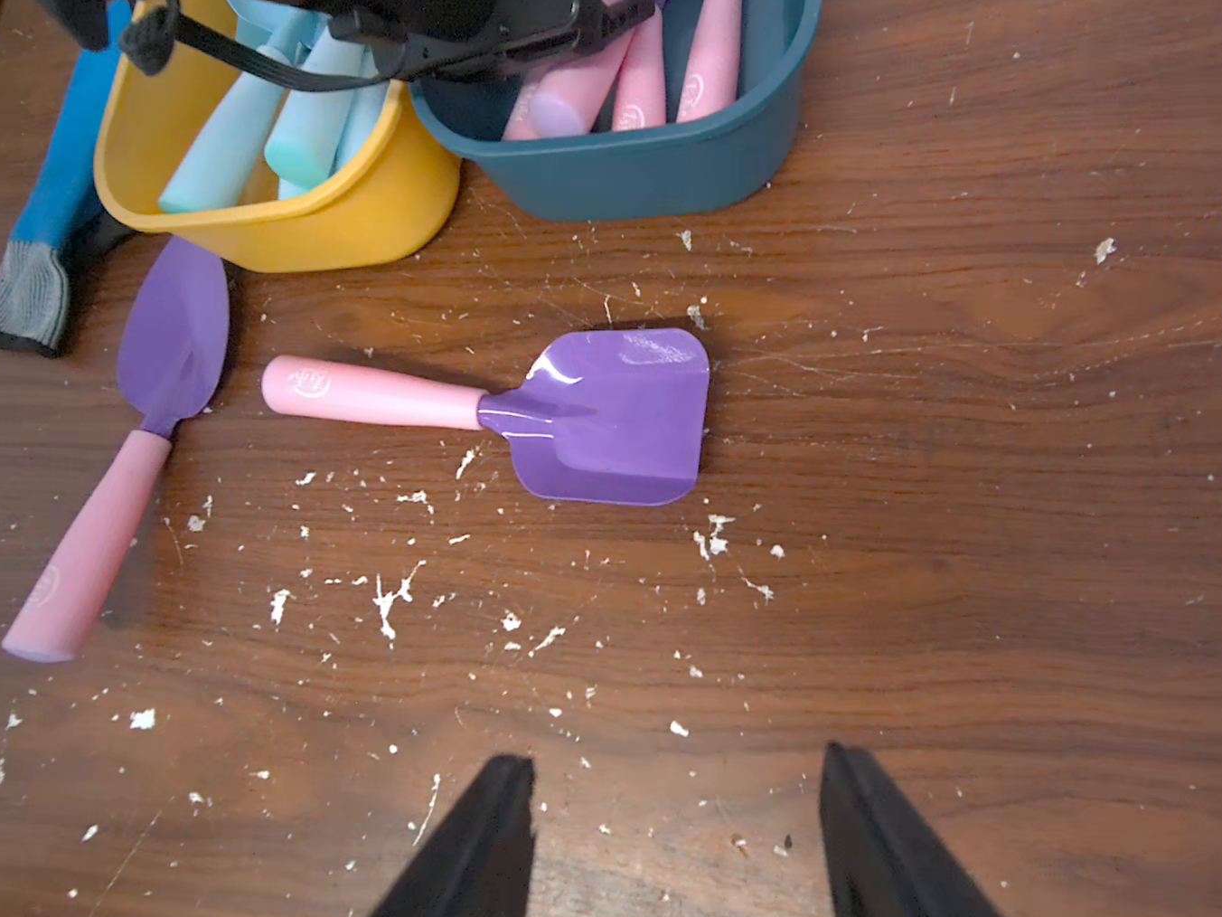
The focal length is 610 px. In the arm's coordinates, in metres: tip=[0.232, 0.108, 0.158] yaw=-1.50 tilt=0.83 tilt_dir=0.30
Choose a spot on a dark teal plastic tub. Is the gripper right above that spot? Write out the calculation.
Dark teal plastic tub: at (697, 165)
Going straight down, the gripper lands at: (749, 721)
Error right in the picture ≈ -0.007 m
Error up in the picture ≈ 0.190 m
Picture right, in the arm's axes = (cos(yaw), sin(yaw)) = (cos(-1.50), sin(-1.50)) = (0.071, -0.997)
Picture up, in the arm's axes = (-sin(yaw), cos(yaw)) = (0.997, 0.071)
Move = error right × picture right + error up × picture up = -0.007 × (0.071, -0.997) + 0.190 × (0.997, 0.071) = (0.189, 0.020) m
Target = tip + move = (0.232, 0.108) + (0.189, 0.020) = (0.421, 0.128) m
Distance to move = √(0.189² + 0.020²) = 0.190 m
Lined up (within 0.02 m)? 0.190 ≥ 0.02, so no
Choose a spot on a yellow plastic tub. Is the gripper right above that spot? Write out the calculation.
Yellow plastic tub: at (371, 215)
Going straight down, the gripper lands at: (749, 721)
Error right in the picture ≈ -0.154 m
Error up in the picture ≈ 0.193 m
Picture right, in the arm's axes = (cos(yaw), sin(yaw)) = (cos(-1.50), sin(-1.50)) = (0.071, -0.997)
Picture up, in the arm's axes = (-sin(yaw), cos(yaw)) = (0.997, 0.071)
Move = error right × picture right + error up × picture up = -0.154 × (0.071, -0.997) + 0.193 × (0.997, 0.071) = (0.181, 0.167) m
Target = tip + move = (0.232, 0.108) + (0.181, 0.167) = (0.413, 0.275) m
Distance to move = √(0.181² + 0.167²) = 0.246 m
Lined up (within 0.02 m)? 0.246 ≥ 0.02, so no
